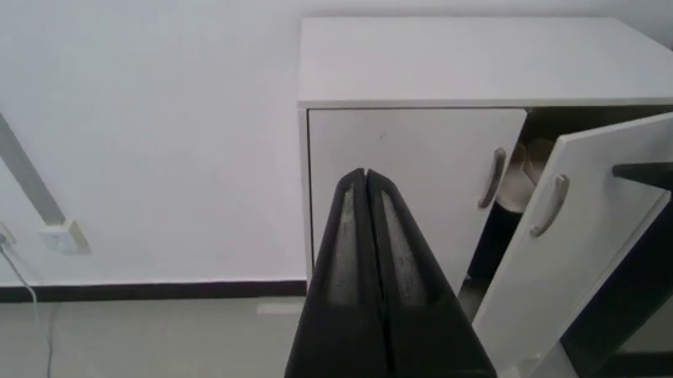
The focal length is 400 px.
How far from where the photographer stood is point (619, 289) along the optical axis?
29.87 inches

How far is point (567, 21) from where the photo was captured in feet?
1.982

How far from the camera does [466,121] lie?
418 mm

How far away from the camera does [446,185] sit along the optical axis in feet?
1.560

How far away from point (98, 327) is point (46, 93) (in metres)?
0.599

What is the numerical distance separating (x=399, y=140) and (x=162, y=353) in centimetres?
81.8

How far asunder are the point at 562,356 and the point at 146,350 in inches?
39.17

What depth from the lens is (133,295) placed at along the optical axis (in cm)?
99.4

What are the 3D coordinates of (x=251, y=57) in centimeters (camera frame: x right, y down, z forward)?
(-13.2, -20.5, 63.1)

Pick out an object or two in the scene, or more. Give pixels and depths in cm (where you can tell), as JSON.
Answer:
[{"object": "cabinet", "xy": [479, 60], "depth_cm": 47.5}, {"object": "slippers", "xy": [539, 159]}]

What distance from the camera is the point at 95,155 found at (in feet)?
2.397

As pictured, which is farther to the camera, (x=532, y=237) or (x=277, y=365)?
(x=277, y=365)

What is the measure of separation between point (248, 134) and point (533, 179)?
1.561 feet

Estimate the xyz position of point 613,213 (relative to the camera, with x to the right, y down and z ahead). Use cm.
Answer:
(35.3, 3.2, 51.0)

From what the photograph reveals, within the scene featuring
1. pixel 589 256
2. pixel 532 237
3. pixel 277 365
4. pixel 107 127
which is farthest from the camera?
pixel 277 365

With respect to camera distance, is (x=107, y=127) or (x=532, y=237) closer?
(x=532, y=237)

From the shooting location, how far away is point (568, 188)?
1.409 ft

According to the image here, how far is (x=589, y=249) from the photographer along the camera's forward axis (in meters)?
0.552
